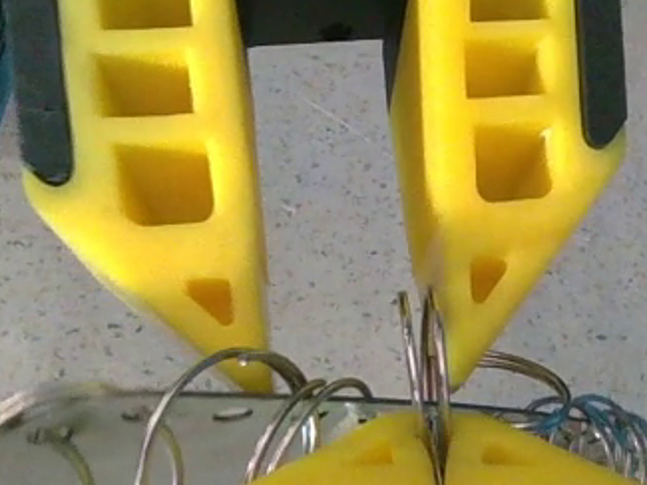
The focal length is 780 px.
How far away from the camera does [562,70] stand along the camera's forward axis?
0.10m

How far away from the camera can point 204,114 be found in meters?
0.10

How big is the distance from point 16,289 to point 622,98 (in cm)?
30.5

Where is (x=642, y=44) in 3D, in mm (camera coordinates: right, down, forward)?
(219, -136, 505)

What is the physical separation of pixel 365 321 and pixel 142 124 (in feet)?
0.91

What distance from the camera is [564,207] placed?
100 mm

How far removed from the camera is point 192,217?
10.7 cm

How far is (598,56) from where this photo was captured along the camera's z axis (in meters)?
0.10

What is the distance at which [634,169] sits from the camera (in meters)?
0.44

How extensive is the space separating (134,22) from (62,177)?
23mm

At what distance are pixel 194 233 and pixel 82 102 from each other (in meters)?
0.02

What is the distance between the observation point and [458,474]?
0.08m

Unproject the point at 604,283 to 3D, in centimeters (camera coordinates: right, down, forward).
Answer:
(14.7, 2.2, 39.6)

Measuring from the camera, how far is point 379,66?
1.484ft

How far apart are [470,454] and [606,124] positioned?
0.05 m

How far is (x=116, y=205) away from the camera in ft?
0.32

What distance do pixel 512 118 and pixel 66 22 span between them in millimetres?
56

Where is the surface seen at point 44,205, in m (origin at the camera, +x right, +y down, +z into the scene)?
(-0.032, -0.005, 0.097)
